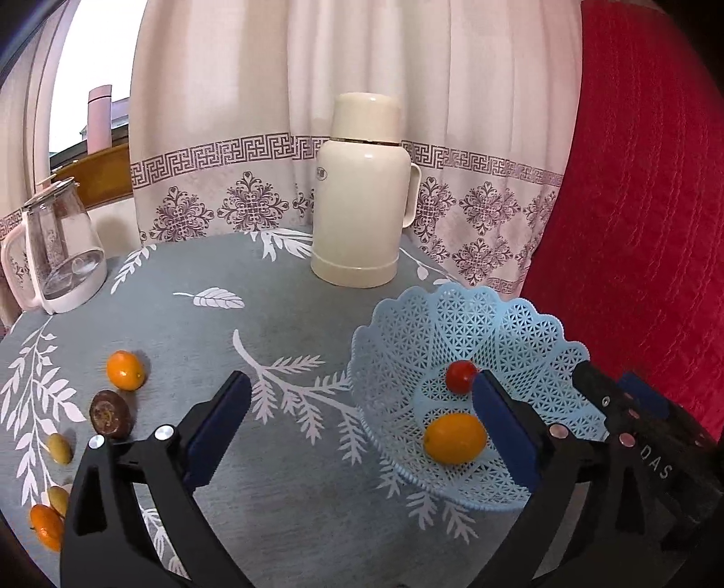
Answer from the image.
Find the distance between the light blue lattice basket at <512, 326> and the grey leaf-patterned tablecloth at <281, 326>.
Answer:
Just about 23.9 cm.
From where this photo was taken, how far away is the point at <164, 260>?
Answer:
About 37.4 cm.
What's the camera's distance to the point at <167, 99>?
Answer:
Roughly 31.6 cm from the viewpoint.
How much depth separates the orange fruit at <455, 438> from the light blue lattice basket at <512, 326>?
Answer:
Roughly 10.0 cm farther from the camera.
Is the point at <235, 78> or is the cream thermos at <362, 190> the farther one from the camera?
Answer:
Farther: the point at <235, 78>
Need to know if the grey leaf-patterned tablecloth at <281, 326> is further from the camera than the point at <554, 374>. (Y/N)
Answer:
Y
